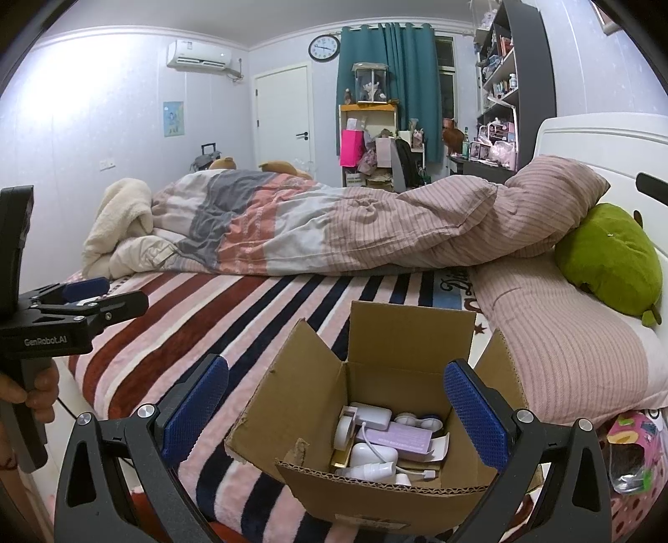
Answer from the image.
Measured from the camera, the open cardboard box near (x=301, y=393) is 8.1 inches away.
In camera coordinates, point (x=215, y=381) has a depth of 3.7 inches.
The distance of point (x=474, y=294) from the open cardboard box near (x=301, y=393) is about 19.9 inches.
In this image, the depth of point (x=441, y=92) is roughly 82.1 inches.
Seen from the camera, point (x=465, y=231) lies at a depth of 18.9 inches.
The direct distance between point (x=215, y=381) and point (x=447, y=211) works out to 20.9 inches.
